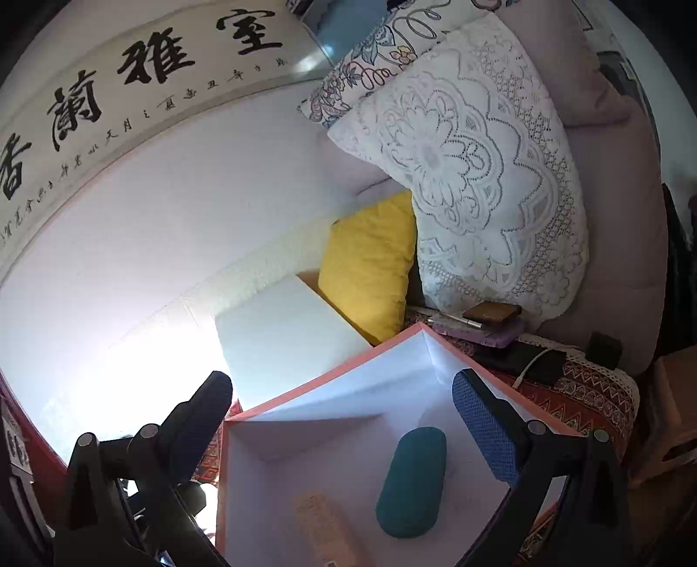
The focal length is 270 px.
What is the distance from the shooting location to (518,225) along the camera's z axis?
1.209 feet

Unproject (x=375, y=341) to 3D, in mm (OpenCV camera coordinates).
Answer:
(77, 107, 616)

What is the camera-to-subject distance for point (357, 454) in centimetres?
35.9

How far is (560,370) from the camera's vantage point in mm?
319

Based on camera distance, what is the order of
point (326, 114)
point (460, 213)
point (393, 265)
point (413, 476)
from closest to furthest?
point (413, 476) < point (460, 213) < point (393, 265) < point (326, 114)

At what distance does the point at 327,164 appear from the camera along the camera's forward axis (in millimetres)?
808

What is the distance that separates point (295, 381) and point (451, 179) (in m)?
0.514

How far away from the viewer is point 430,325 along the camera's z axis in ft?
1.858

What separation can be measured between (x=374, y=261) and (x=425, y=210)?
0.573 ft

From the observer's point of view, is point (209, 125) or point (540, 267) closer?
point (540, 267)

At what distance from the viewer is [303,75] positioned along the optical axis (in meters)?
0.823

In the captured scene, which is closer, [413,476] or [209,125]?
[413,476]

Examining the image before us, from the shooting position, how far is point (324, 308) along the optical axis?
719 millimetres

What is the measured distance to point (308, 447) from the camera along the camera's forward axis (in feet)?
1.319

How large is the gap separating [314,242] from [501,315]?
66.6cm

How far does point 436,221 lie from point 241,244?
0.602m

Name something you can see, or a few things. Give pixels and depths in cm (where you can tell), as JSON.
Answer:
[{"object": "pen", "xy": [472, 324], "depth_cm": 47.2}, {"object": "counter", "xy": [588, 388]}, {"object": "phone", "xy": [492, 312], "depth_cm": 46.7}]

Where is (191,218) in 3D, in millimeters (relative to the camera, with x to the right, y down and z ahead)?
(-483, -248, 734)
